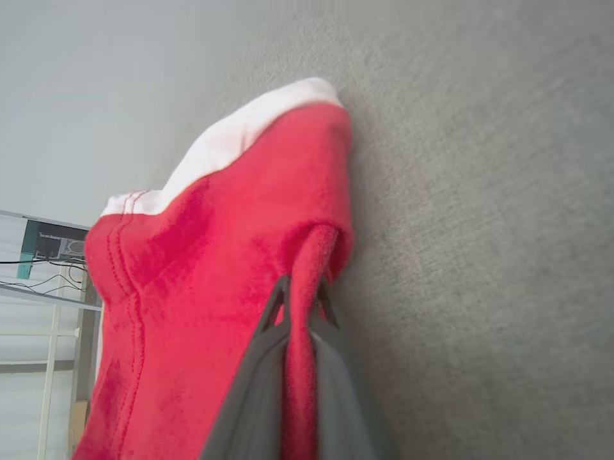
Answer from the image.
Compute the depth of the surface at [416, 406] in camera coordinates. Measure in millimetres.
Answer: Roughly 100 mm.
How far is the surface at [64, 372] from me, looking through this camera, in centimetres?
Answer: Roughly 158.8 cm.
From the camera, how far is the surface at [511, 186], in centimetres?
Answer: Roughly 9.0 cm.
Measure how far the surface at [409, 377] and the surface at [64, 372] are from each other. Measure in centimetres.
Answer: Roughly 211.8 cm.
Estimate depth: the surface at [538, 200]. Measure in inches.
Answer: Roughly 3.3 in.
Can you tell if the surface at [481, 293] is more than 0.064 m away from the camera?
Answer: Yes.
